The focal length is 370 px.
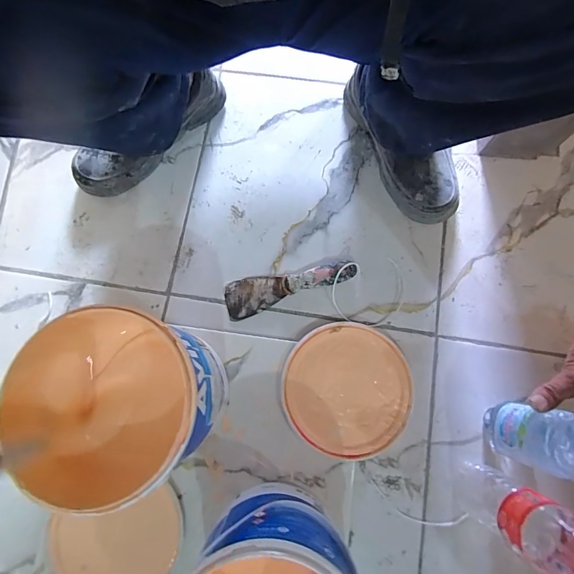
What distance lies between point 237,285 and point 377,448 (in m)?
0.301

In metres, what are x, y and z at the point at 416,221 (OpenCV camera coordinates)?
(0.202, -0.102, 0.579)

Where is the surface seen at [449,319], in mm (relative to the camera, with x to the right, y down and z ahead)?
(237, 48, 540)

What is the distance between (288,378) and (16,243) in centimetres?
48.5

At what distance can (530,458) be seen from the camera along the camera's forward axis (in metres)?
0.405

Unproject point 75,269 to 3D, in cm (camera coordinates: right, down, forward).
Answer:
(-32.9, -2.7, 57.7)

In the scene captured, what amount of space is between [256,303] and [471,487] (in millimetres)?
378

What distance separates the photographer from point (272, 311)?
21.59 inches

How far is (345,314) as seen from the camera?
0.550 metres

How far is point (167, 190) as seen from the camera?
0.604 metres

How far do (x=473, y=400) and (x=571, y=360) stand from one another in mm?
154

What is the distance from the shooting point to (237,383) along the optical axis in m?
0.523

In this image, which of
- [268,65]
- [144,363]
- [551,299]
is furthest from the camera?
[268,65]

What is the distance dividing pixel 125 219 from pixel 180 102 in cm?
20.0

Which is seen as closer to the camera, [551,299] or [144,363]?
[144,363]

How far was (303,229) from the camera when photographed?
57.8 centimetres

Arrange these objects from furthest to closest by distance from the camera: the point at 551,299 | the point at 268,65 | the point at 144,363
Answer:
the point at 268,65, the point at 551,299, the point at 144,363

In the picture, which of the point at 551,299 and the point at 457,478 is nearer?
the point at 457,478

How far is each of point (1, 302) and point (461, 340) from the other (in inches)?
27.39

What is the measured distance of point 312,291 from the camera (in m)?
0.552

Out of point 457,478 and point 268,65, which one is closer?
point 457,478

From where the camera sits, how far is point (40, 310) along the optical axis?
0.567m

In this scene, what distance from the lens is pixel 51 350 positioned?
1.266 ft
